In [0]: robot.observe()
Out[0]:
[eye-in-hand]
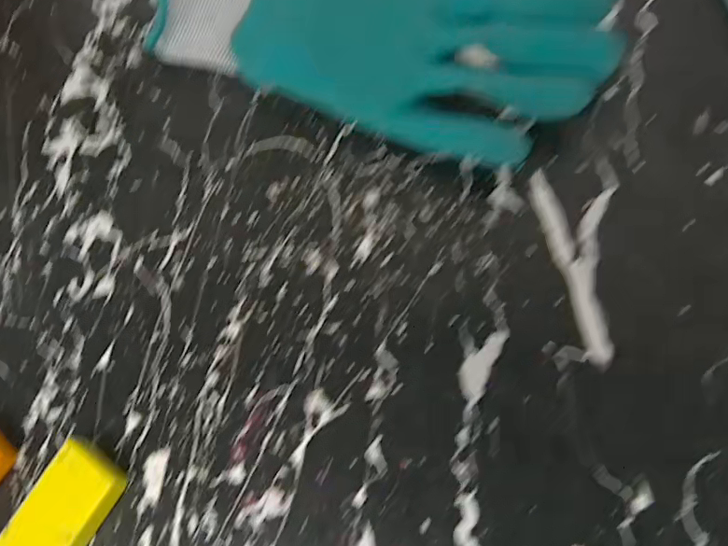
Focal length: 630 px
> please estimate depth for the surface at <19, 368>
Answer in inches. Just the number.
11.2
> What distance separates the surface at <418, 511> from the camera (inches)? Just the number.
9.5
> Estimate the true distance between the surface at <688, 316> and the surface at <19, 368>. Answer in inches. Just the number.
11.5
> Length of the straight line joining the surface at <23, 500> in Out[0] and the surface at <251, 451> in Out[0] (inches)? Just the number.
4.2
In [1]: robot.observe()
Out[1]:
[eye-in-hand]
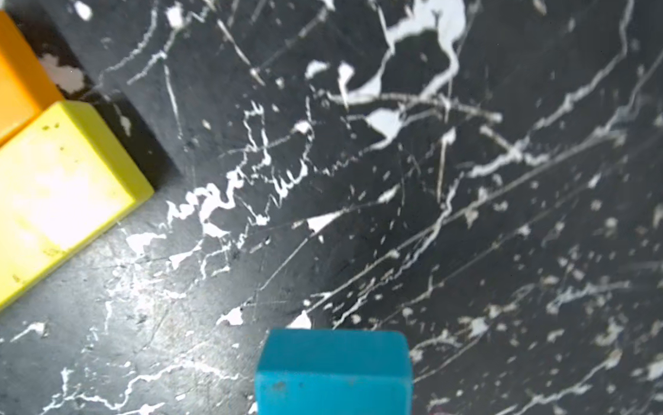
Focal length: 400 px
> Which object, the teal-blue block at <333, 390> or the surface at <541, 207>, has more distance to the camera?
surface at <541, 207>
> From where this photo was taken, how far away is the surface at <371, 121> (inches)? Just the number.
4.7
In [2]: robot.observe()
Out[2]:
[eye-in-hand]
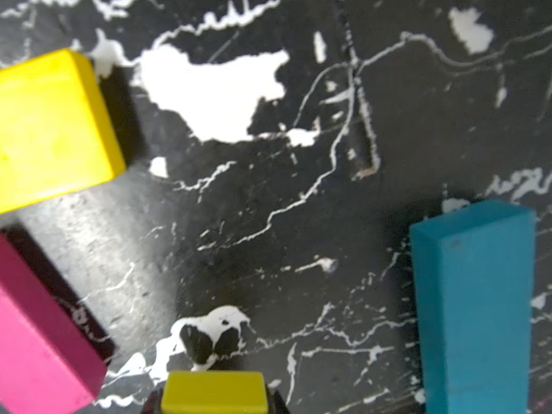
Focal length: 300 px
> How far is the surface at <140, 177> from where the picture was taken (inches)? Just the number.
3.5
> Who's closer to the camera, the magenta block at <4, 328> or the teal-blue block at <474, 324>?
magenta block
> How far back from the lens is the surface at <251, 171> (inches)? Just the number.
3.8
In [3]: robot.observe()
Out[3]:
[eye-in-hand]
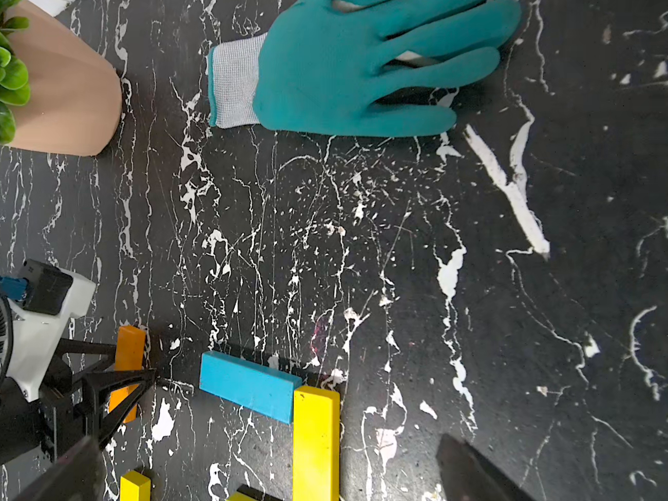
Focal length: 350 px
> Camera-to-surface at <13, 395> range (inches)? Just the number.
8.1
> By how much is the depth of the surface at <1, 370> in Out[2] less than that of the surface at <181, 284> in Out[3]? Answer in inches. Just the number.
9.3
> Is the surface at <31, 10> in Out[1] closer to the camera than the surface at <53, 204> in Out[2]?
No
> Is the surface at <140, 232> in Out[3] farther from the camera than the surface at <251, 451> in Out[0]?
Yes
